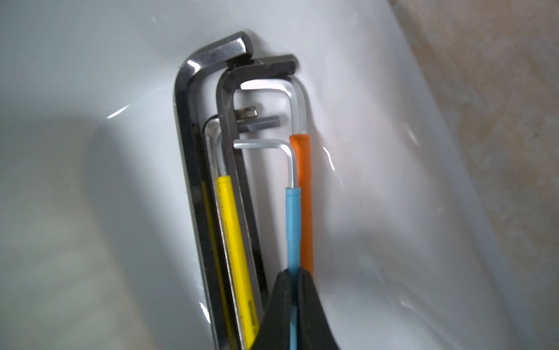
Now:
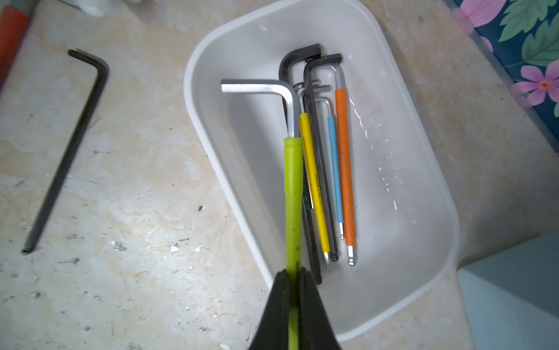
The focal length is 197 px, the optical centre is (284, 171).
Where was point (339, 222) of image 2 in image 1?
out of view
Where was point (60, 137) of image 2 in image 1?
out of view
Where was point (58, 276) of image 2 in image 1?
out of view
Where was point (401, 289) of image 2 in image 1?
out of view
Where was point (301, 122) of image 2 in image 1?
[220, 193]
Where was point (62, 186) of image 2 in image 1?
out of view
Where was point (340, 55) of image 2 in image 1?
[292, 58]
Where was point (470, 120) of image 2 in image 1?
out of view
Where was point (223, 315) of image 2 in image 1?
out of view
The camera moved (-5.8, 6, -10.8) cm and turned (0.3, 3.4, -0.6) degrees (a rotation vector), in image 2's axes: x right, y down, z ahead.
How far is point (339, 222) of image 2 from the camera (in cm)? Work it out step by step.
Same point in image 1: out of view, so can't triangulate
Estimated depth: about 21.3 cm
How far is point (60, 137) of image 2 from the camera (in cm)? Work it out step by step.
Same point in image 1: out of view, so can't triangulate
Estimated depth: about 19.3 cm
